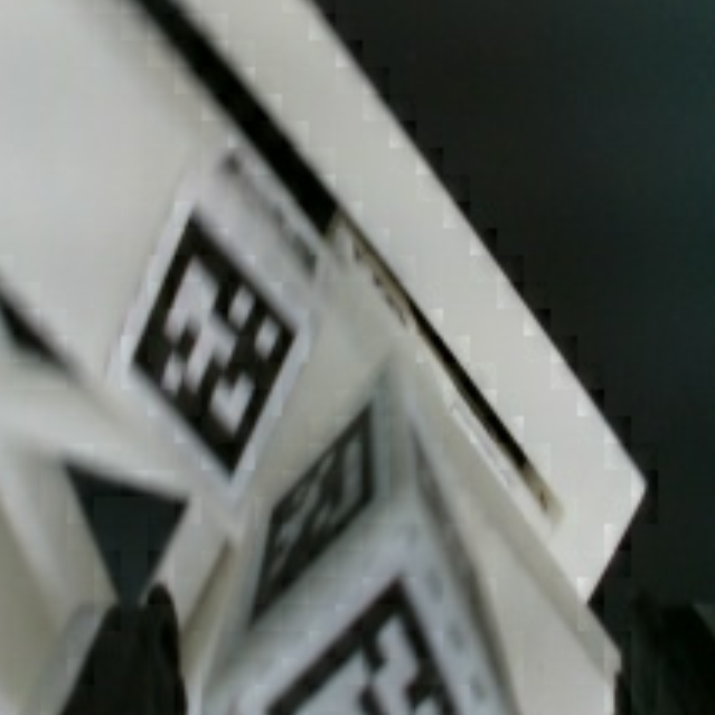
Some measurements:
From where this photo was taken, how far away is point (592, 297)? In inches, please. Looks like 7.5 inches.
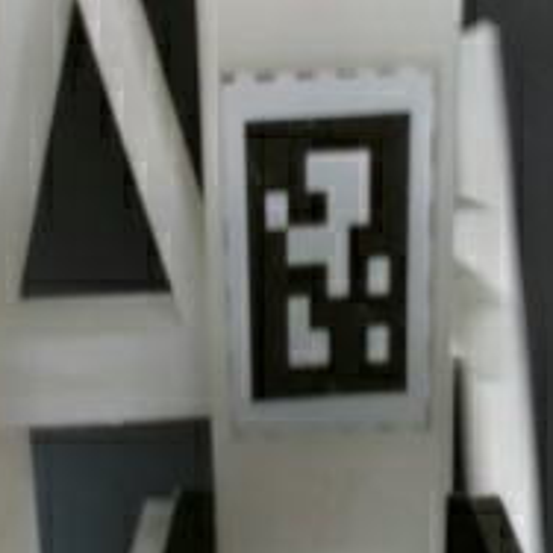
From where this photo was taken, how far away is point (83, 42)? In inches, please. Looks like 9.1 inches.
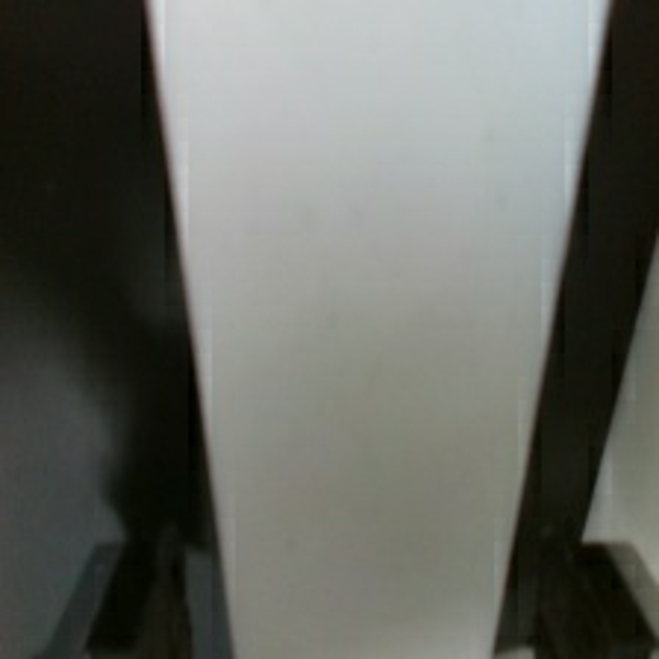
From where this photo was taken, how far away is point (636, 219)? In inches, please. Looks like 3.2 inches.
